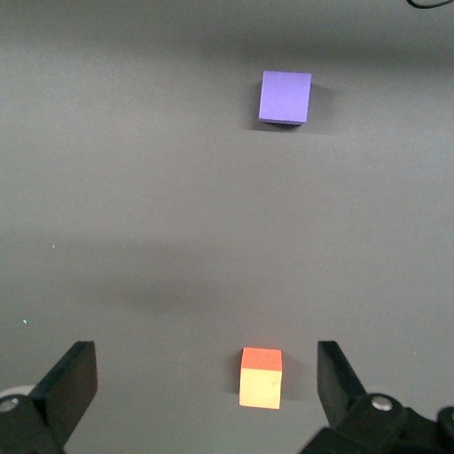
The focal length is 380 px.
[request] Looking at the gripper camera image, is the purple block at (285, 90) narrower than 10 cm? (yes/no)
[reply] Yes
[request] Relative to the orange block at (262, 363), is the purple block at (285, 90) up or down in the image?
[reply] up
[request] Does the orange block at (262, 363) have a width above 8 cm? (yes/no)
[reply] No
